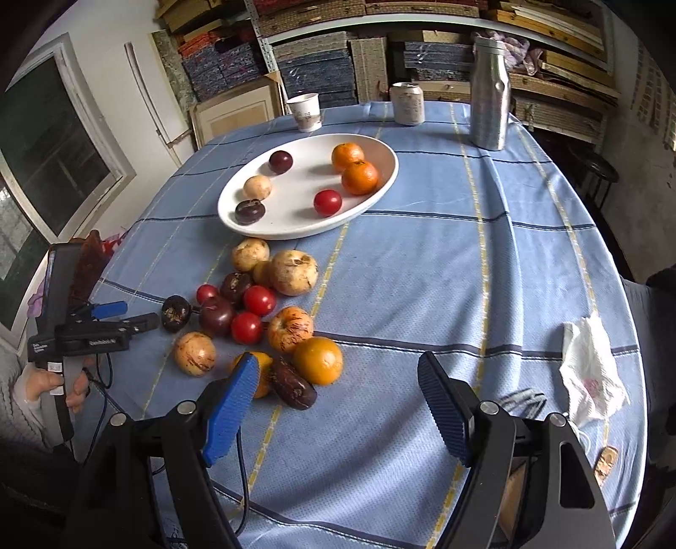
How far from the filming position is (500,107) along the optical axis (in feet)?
0.944

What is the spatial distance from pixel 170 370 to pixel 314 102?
1.840 feet

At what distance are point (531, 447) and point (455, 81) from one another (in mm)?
1432

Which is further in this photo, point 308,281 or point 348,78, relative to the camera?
point 348,78

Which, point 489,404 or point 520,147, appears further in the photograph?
point 520,147

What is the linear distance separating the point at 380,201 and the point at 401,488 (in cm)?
30.6

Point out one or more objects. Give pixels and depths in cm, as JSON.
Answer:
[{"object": "desk", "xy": [423, 275], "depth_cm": 24.1}]

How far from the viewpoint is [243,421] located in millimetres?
191

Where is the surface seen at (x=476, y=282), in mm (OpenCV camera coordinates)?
(129, -5, 224)

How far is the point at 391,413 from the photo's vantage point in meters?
0.176

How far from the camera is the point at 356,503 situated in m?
0.137

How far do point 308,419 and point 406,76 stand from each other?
4.989 ft

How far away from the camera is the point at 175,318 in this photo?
250 mm

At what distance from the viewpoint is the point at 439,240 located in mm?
261

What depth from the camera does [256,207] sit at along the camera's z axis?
0.310 m

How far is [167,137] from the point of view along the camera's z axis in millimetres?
1129

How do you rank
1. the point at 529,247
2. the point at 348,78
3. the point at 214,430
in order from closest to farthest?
the point at 214,430, the point at 529,247, the point at 348,78

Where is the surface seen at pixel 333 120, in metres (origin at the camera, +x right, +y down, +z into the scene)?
(-0.016, -0.399, 0.527)
